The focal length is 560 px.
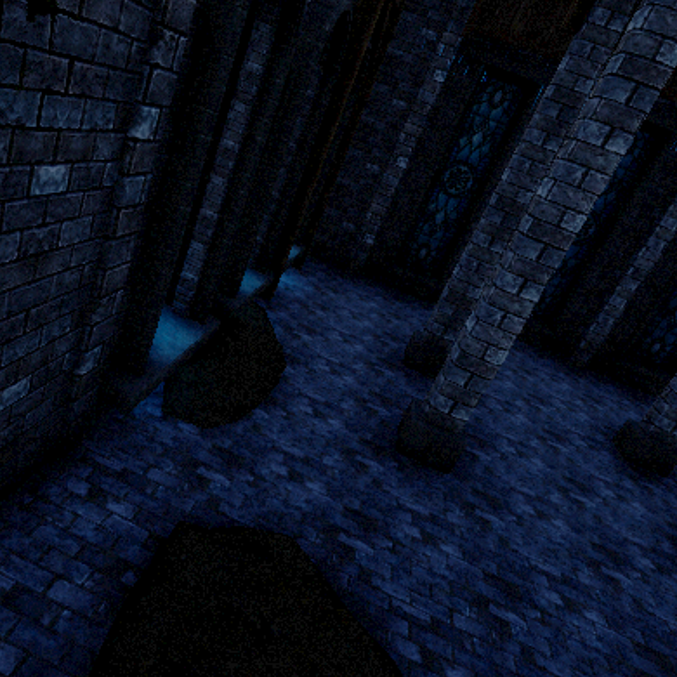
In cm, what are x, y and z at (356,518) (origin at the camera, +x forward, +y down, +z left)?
(567, 183, -14)

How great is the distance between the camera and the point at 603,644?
18.2 ft

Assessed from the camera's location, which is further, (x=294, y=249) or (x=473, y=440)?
(x=294, y=249)

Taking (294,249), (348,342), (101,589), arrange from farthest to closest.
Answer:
(294,249)
(348,342)
(101,589)

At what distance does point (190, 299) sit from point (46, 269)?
3.27 meters

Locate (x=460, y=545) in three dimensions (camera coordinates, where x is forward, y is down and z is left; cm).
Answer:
(599, 218, -123)

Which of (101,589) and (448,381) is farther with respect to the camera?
(448,381)

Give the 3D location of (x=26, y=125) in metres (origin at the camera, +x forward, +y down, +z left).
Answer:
(2.64, -1.07, 1.59)

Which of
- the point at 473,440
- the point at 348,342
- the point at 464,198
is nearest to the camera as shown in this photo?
the point at 473,440

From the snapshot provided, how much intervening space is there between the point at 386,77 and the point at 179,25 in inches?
414

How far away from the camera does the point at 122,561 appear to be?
157 inches

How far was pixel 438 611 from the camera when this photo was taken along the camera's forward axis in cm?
498

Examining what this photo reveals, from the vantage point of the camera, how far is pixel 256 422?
21.2ft

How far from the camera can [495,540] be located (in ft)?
20.8

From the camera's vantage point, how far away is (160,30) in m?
3.45

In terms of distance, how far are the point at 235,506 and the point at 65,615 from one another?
1.85 m

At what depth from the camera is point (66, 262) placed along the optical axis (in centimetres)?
353

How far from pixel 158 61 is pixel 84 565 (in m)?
3.55

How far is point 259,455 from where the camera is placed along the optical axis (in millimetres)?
5913

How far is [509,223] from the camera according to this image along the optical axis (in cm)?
921

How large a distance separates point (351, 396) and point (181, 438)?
10.2 ft

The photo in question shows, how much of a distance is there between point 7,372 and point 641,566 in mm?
7299
